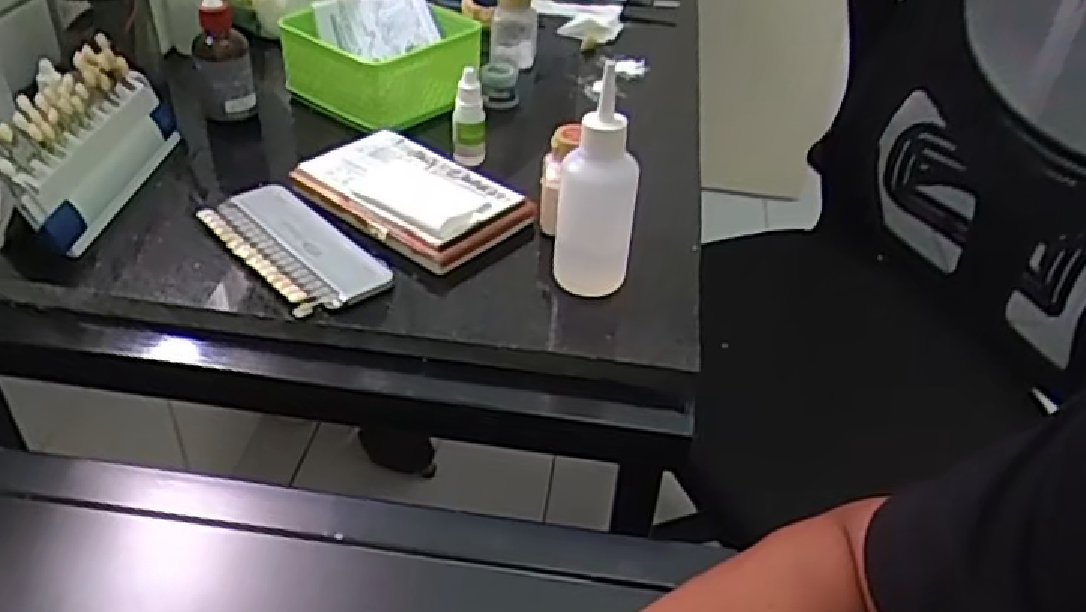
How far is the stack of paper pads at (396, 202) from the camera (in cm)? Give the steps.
Edges: (289, 175), (534, 217)
Physical size ≈ 17.5 cm
Size in pixels = √((534 - 289)² + (217 - 175)²) = 249 px
Focal length ≈ 880 px
Distance from the camera = focal length × physical size / size in pixels = 880 × 17.5 / 249 = 61.8 cm
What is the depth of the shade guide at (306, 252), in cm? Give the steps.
Edges: (197, 212), (392, 285)
Physical size ≈ 13.7 cm
Size in pixels = √((392 - 197)² + (285 - 212)²) = 208 px
Distance from the camera = focal length × physical size / size in pixels = 880 × 13.7 / 208 = 58.0 cm
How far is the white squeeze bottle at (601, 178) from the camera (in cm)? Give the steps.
Edges: (610, 59), (589, 297)
Physical size ≈ 14.7 cm
Size in pixels = √((610 - 589)² + (297 - 59)²) = 239 px
Distance from the camera = focal length × physical size / size in pixels = 880 × 14.7 / 239 = 54.1 cm
